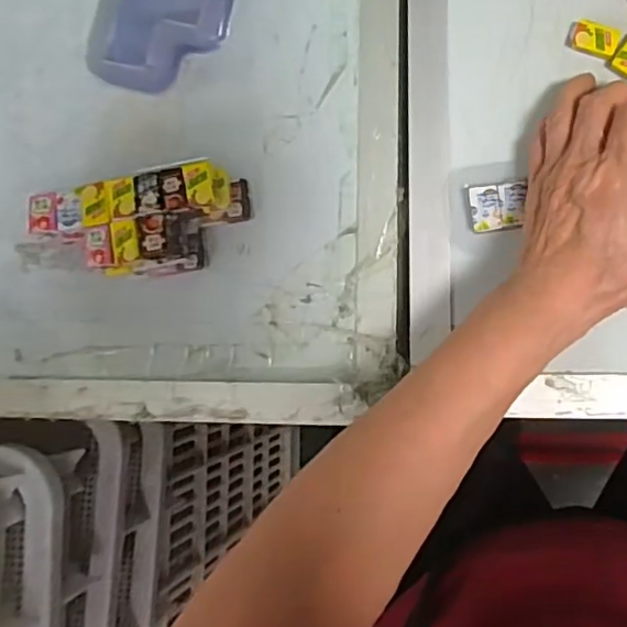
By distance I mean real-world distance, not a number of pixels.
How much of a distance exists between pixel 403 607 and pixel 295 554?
0.165 meters

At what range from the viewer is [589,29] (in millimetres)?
322

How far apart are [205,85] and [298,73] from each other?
2.53 inches

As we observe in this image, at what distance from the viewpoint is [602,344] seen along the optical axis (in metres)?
0.331

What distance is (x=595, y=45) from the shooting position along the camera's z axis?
322mm

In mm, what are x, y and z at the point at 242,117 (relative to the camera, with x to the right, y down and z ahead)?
(-40, -128, 408)

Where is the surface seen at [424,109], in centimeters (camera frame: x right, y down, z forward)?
(7.0, -12.7, 36.7)

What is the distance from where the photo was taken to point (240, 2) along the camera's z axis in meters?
0.406

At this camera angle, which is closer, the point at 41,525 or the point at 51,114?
the point at 51,114

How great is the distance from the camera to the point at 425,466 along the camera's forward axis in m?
0.282

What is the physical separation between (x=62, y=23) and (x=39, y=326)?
0.677ft

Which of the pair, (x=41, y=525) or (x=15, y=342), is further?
(x=41, y=525)

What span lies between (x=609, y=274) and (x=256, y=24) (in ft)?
0.913

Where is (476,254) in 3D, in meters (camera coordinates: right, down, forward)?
(0.098, -0.035, 0.353)

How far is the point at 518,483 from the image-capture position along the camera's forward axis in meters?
0.512

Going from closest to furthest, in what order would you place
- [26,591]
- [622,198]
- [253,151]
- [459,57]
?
[622,198] → [459,57] → [253,151] → [26,591]

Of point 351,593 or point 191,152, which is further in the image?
point 191,152

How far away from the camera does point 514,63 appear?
0.348 metres

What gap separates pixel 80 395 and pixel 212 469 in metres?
0.477

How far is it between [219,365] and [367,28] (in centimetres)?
23.3

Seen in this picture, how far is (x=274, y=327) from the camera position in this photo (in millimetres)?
407

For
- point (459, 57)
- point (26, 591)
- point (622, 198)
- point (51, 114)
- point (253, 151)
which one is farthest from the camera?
point (26, 591)

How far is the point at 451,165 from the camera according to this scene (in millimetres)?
358
